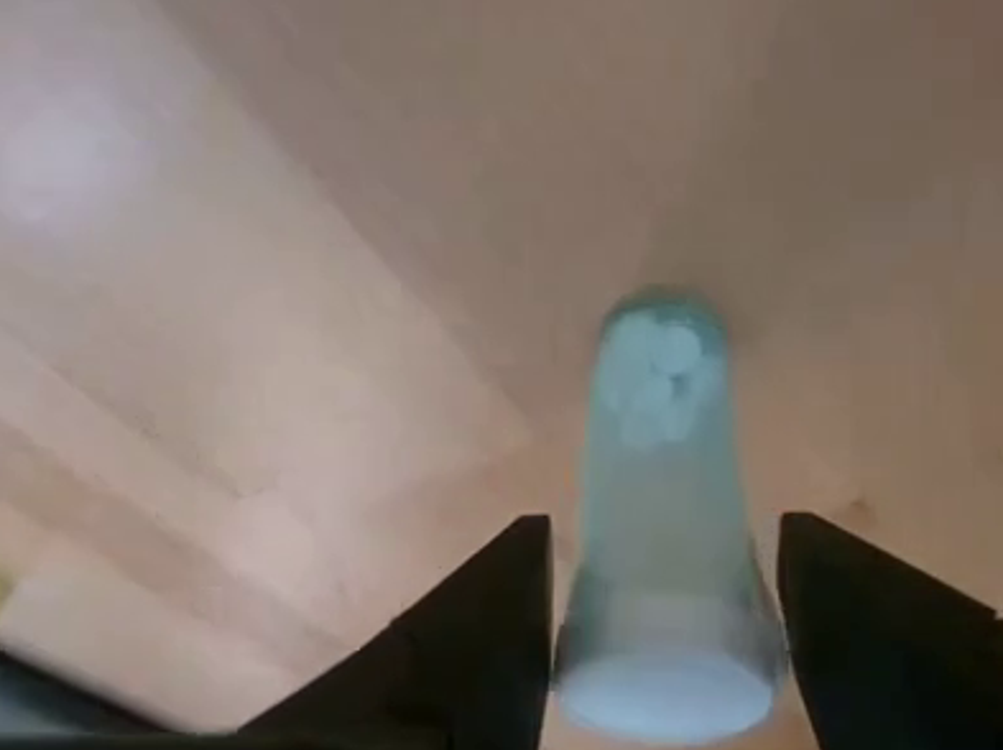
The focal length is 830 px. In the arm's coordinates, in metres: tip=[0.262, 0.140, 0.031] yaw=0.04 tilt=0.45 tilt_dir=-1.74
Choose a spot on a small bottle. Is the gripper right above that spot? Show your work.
Small bottle: pixel (669, 661)
Going straight down, the gripper lands at: (684, 556)
Error right in the image ≈ -0.001 m
Error up in the image ≈ 0.005 m (measured parallel to the ground, though from here the point appears below the landing spot)
Image right, in the arm's axes = (cos(yaw), sin(yaw)) = (cos(0.04), sin(0.04)) = (0.999, 0.040)
Image up, in the arm's axes = (-sin(yaw), cos(yaw)) = (-0.040, 0.999)
Move = error right × image right + error up × image up = -0.001 × (0.999, 0.040) + 0.005 × (-0.040, 0.999) = (-0.001, 0.005) m
New position = tip + move = (0.262, 0.140) + (-0.001, 0.005) = (0.261, 0.145) m
Distance to move = √((-0.001)² + 0.005²) = 0.005 m
Lined up (within 0.02 m)? 0.005 < 0.02, so yes
